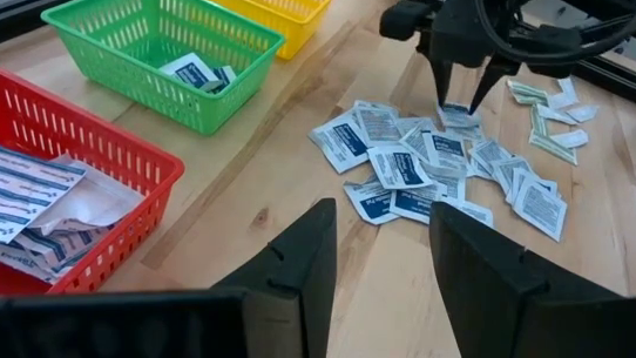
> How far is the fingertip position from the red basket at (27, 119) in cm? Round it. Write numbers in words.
twenty-six centimetres
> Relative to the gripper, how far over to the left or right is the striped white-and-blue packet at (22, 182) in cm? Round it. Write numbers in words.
twenty centimetres left
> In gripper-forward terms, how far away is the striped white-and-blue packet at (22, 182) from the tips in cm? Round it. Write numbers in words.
ten centimetres
